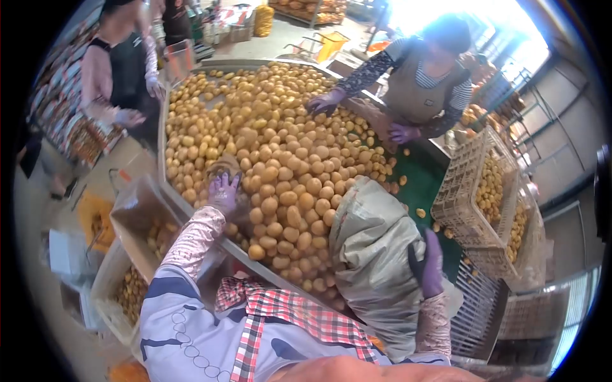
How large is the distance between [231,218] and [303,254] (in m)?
0.240

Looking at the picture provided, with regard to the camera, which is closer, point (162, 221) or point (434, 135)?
point (162, 221)

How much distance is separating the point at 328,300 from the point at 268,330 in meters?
0.348

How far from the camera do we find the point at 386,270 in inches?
16.97

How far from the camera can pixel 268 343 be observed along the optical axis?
19.1cm

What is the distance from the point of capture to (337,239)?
0.504 meters

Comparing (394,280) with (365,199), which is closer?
(394,280)

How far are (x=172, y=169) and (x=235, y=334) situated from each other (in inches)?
22.93

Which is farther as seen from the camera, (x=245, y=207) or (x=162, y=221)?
(x=162, y=221)

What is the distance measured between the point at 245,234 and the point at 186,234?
217 mm

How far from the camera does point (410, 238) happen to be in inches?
19.81

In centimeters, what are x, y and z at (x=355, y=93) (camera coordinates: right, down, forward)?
(22.0, -52.0, 89.0)

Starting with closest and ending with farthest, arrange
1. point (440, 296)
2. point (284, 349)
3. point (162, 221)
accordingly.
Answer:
point (284, 349) → point (440, 296) → point (162, 221)

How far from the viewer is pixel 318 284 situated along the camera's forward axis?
0.535 meters

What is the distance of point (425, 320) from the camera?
309 mm

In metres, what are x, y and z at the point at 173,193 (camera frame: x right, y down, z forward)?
(-0.445, -0.005, 0.513)

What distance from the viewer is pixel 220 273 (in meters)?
1.140

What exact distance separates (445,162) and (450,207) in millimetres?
472

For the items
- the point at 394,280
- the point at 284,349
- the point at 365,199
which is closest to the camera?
the point at 284,349

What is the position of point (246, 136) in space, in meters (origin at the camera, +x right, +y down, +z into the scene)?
(-0.243, -0.215, 0.668)

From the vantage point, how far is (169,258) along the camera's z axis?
11.40 inches

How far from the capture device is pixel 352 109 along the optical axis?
86.0cm

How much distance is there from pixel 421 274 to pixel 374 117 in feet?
2.557
